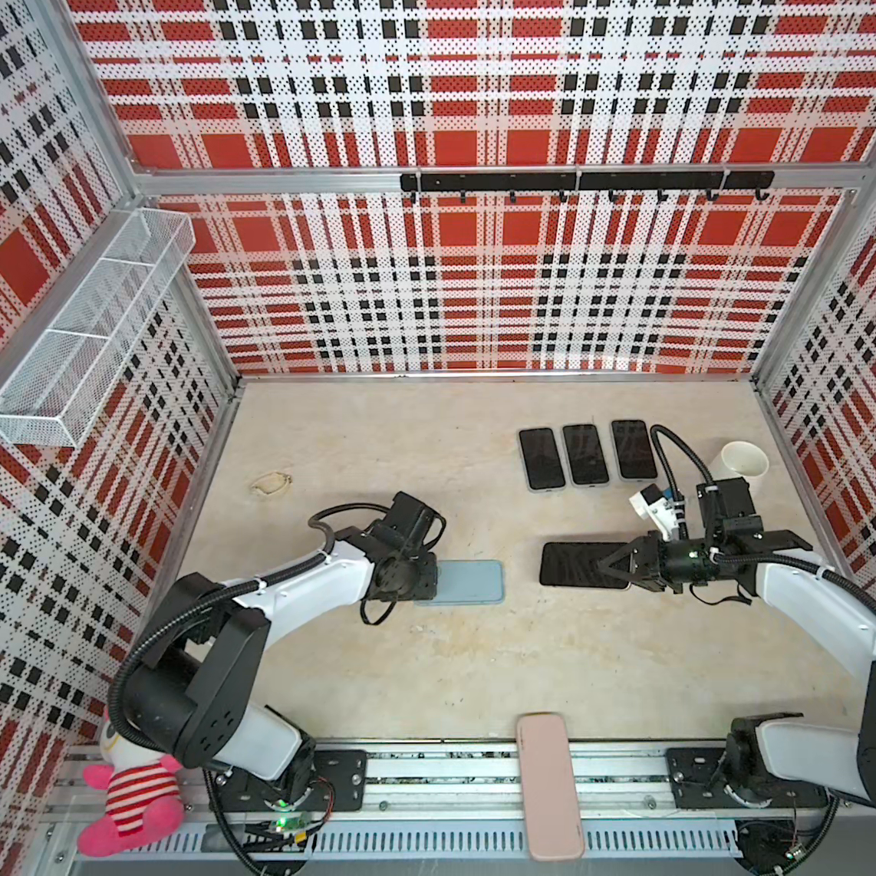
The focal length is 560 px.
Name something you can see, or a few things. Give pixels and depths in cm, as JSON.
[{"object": "black phone", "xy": [584, 447], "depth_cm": 117.6}, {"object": "blue case", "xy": [544, 471], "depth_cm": 107.1}, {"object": "aluminium base rail", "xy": [422, 806], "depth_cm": 74.4}, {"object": "pink phone on rail", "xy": [552, 808], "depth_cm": 71.1}, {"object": "white wire basket", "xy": [57, 383], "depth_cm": 70.8}]
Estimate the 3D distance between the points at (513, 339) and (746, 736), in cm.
83.5
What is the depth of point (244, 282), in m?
1.09
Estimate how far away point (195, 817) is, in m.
0.73
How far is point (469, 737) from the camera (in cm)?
79.2
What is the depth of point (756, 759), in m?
0.65
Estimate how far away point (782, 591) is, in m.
0.58
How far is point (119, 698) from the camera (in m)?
0.43
